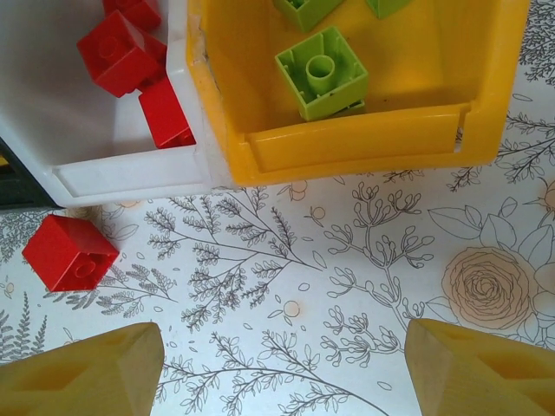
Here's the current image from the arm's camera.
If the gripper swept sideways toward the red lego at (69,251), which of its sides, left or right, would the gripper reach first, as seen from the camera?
right
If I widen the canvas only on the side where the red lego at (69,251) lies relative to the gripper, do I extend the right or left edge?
left
